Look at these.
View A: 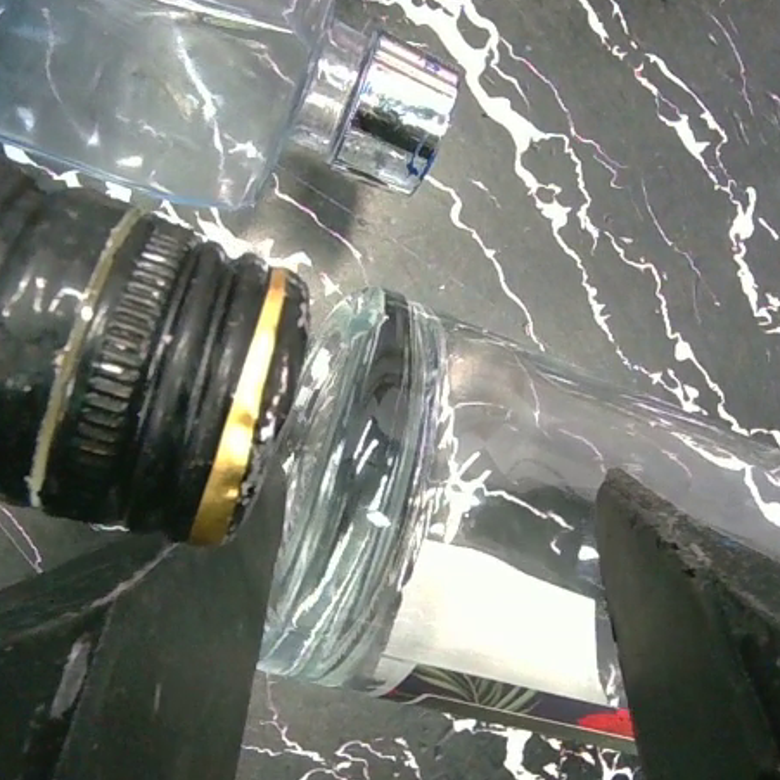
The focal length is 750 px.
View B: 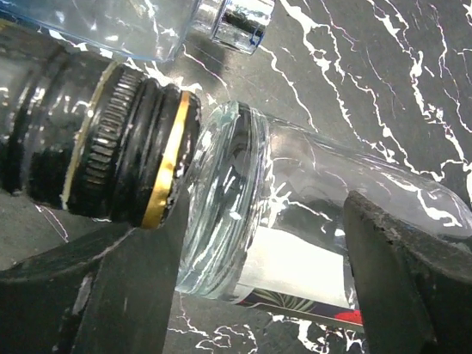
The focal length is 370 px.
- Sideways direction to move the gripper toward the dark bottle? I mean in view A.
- Left.
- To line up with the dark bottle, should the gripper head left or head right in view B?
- Left.
